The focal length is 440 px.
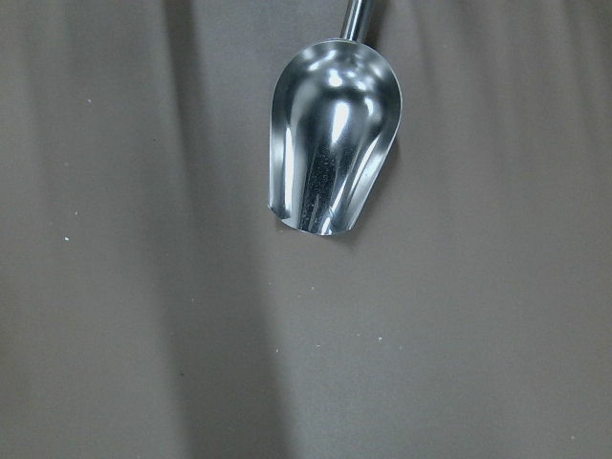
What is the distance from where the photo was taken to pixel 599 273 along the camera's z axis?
14.05 inches

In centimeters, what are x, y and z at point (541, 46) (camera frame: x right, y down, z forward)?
(19.0, -14.7, 35.7)

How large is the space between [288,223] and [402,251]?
0.316ft

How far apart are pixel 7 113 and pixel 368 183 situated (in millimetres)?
312

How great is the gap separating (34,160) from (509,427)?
0.455 metres

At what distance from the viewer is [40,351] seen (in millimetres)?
377

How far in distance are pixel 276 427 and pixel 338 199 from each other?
0.648 ft

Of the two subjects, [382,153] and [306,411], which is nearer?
[382,153]

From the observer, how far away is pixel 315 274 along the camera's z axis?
14.45 inches

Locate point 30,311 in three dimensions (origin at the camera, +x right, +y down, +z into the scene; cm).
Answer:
(-23.7, 7.1, 37.7)

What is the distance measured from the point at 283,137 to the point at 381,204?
0.097m

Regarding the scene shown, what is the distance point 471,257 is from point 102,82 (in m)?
0.340

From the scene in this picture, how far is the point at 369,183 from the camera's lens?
0.341 m

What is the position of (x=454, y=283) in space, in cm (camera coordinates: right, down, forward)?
(12.1, 4.5, 36.2)

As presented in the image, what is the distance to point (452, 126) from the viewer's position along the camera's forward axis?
360 mm

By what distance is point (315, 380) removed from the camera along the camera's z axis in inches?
14.48

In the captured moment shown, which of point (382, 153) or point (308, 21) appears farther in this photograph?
point (308, 21)

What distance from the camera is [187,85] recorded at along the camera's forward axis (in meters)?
0.369

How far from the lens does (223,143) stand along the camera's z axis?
0.369 metres

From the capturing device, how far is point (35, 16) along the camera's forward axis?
14.70 inches

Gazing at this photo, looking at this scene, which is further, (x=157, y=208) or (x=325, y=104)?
(x=157, y=208)
